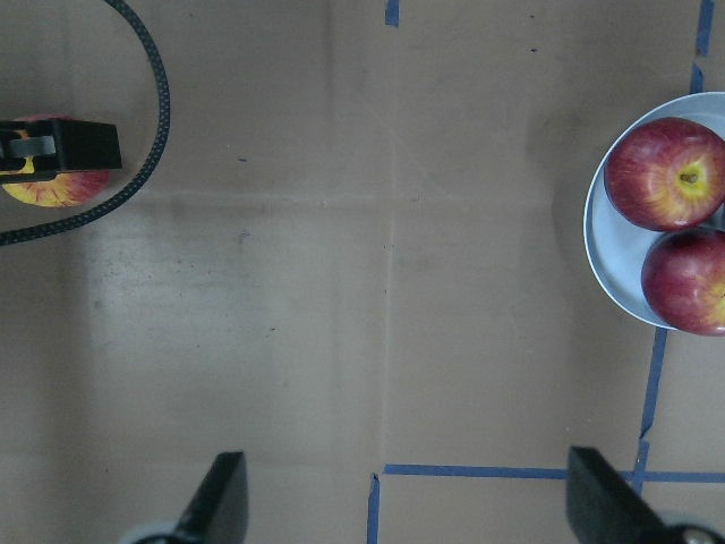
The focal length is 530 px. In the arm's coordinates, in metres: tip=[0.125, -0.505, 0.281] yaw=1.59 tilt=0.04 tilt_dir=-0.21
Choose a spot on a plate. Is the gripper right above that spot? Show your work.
Plate: pixel (617, 246)
Where the gripper would land: (384, 294)
Offset right in the picture ~ 0.188 m
Offset up in the picture ~ 0.037 m
Picture right, in the arm's axes = (cos(yaw), sin(yaw)) = (cos(1.59), sin(1.59)) = (-0.019, 1.000)
Picture up, in the arm's axes = (-sin(yaw), cos(yaw)) = (-1.000, -0.019)
Move = offset right * picture right + offset up * picture up = 0.188 * (-0.019, 1.000) + 0.037 * (-1.000, -0.019) = (-0.041, 0.187) m
New position = tip + move = (0.125, -0.505) + (-0.041, 0.187) = (0.084, -0.318) m
Length of the move = sqrt((-0.041)**2 + 0.187**2) = 0.191 m
Lined up (within 0.02 m)? 0.191 >= 0.02, so no
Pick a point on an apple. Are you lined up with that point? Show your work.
Apple: pixel (665, 169)
Where the gripper would land: (384, 294)
Offset right in the picture ~ 0.187 m
Offset up in the picture ~ 0.094 m
Picture right, in the arm's axes = (cos(yaw), sin(yaw)) = (cos(1.59), sin(1.59)) = (-0.019, 1.000)
Picture up, in the arm's axes = (-sin(yaw), cos(yaw)) = (-1.000, -0.019)
Move = offset right * picture right + offset up * picture up = 0.187 * (-0.019, 1.000) + 0.094 * (-1.000, -0.019) = (-0.098, 0.185) m
New position = tip + move = (0.125, -0.505) + (-0.098, 0.185) = (0.027, -0.320) m
Length of the move = sqrt((-0.098)**2 + 0.185**2) = 0.209 m
Lined up (within 0.02 m)? 0.209 >= 0.02, so no
